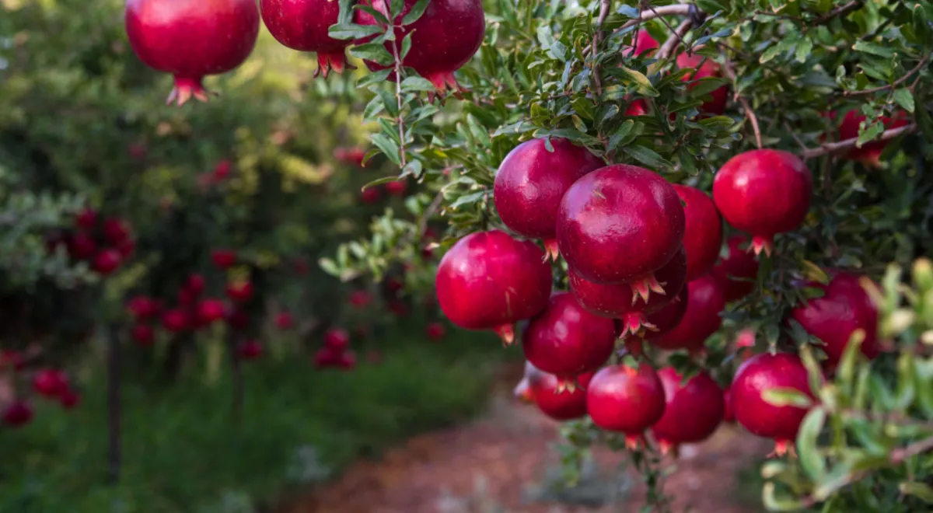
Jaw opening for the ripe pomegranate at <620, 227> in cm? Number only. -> 8.5
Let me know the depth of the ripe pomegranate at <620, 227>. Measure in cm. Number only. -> 85.8
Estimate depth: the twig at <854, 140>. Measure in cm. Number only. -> 103.7
